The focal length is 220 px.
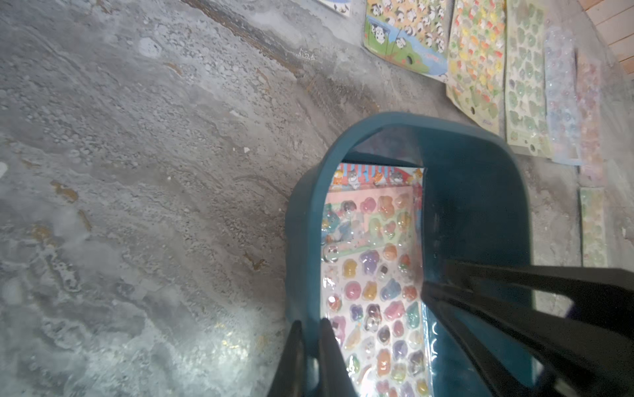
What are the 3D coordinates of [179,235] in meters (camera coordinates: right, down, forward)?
(-0.073, 0.017, 0.124)

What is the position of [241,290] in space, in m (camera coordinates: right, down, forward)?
(-0.043, 0.050, 0.135)

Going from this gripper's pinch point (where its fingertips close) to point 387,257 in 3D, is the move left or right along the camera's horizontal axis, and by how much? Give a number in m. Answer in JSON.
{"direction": "right", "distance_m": 0.054}

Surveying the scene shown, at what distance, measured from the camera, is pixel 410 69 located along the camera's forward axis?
0.647 feet

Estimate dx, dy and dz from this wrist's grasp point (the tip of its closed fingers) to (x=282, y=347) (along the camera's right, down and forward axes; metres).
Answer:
(-0.019, 0.037, 0.049)

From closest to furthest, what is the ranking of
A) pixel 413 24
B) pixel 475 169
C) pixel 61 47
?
1. pixel 61 47
2. pixel 475 169
3. pixel 413 24

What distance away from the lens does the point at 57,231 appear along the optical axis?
10.4 cm

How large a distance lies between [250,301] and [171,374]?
0.05 meters

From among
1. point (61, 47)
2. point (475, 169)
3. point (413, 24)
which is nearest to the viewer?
point (61, 47)

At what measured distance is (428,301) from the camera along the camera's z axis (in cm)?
15.2

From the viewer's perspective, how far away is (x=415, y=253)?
0.559 ft

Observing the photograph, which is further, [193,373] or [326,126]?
[326,126]

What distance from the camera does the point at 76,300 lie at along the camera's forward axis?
0.10 metres

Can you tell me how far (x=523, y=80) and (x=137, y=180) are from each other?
411mm

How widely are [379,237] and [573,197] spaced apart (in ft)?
1.24

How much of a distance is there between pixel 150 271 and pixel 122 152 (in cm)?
5.9

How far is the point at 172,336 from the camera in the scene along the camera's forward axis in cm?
12.0

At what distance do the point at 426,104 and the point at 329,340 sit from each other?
209mm

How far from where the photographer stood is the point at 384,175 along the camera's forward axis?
157mm

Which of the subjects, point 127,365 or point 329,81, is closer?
point 127,365

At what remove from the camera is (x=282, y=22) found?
0.15m

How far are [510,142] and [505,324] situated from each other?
0.23m

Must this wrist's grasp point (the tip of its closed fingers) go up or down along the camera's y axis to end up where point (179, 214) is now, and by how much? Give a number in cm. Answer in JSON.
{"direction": "up", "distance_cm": 4.4}

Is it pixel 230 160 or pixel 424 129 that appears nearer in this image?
pixel 424 129

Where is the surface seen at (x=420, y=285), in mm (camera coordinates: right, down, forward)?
(84, 59, 170)

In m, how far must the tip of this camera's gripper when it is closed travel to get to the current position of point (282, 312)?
0.06

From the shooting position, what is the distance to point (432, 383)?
17.3 cm
